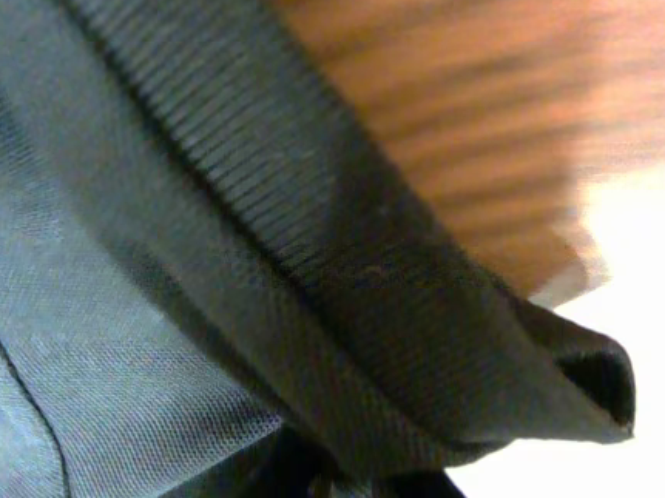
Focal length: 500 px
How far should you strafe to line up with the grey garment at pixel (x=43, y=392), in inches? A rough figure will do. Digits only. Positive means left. 3
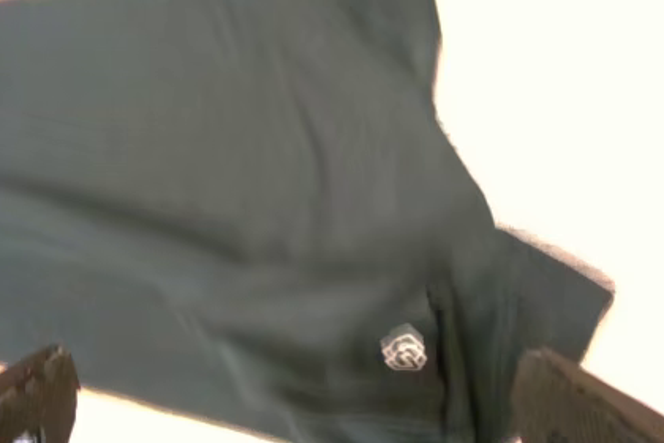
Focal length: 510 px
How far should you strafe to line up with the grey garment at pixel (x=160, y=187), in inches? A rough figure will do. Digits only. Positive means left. 4
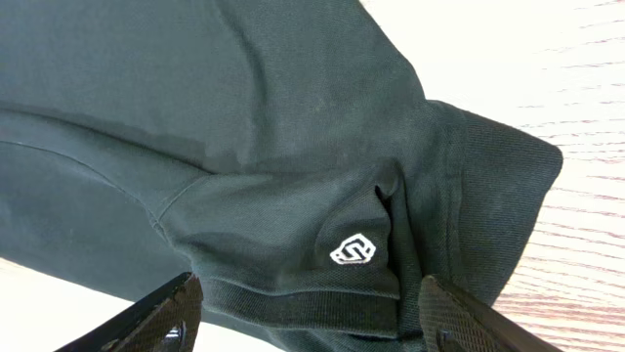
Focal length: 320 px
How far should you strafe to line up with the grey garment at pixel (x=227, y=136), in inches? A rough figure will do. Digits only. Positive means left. 2
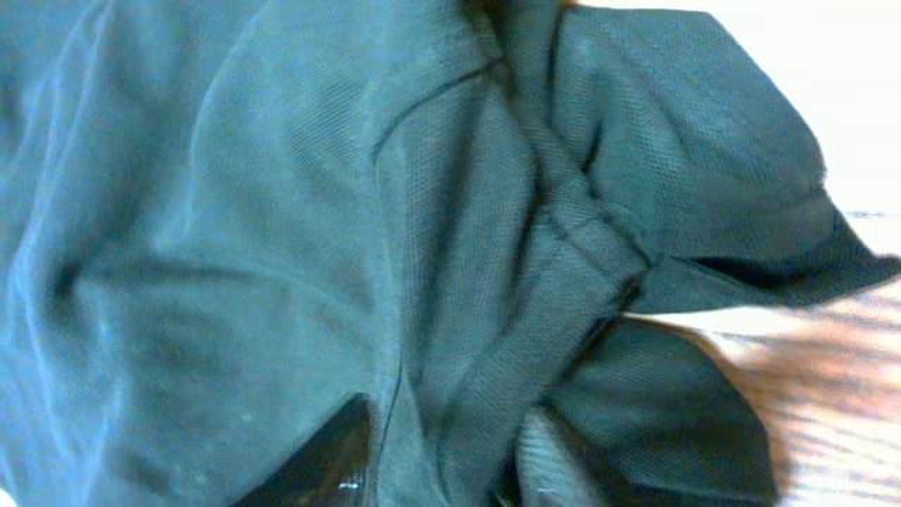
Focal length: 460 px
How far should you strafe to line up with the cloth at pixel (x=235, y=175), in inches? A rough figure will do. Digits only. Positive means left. 3
